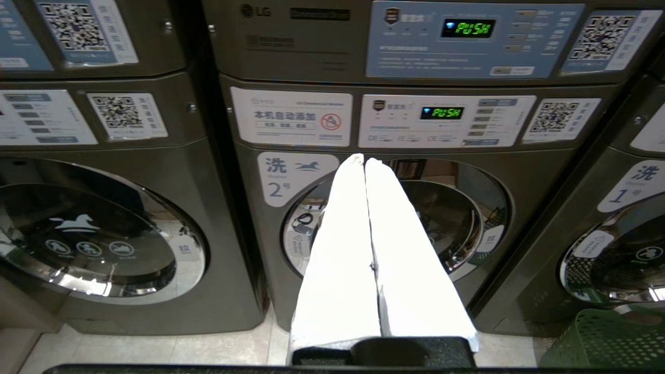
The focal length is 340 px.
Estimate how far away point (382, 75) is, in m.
0.502
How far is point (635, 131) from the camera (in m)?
0.602
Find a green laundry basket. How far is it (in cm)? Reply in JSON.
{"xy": [607, 337], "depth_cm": 104.2}
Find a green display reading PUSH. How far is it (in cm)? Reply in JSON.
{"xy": [441, 111], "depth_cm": 55.3}
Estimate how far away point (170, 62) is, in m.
0.517
